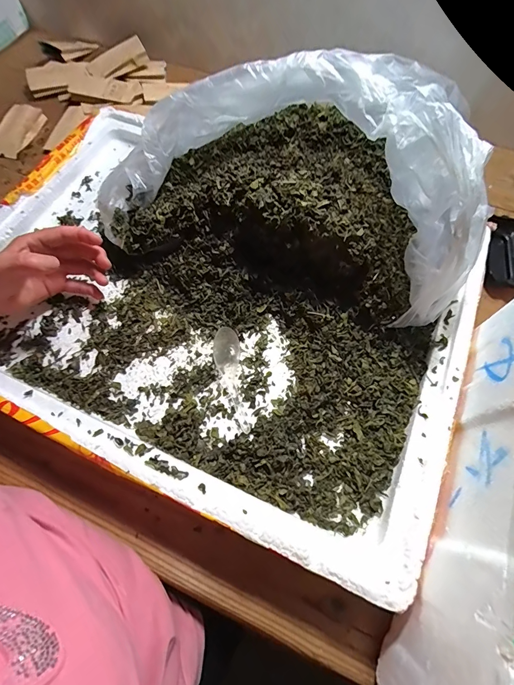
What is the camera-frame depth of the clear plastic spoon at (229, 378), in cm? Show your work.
Opposite edges: (230, 328), (244, 432)
Physical size parallel to the image plane ≈ 11.7 cm
Size in the image = √((244 − 230)² + (432 − 328)²) = 105 px
Focal length ≈ 340 px
Distance from the camera = focal length × physical size / size in the image = 340 × 11.7 / 105 = 37.9 cm
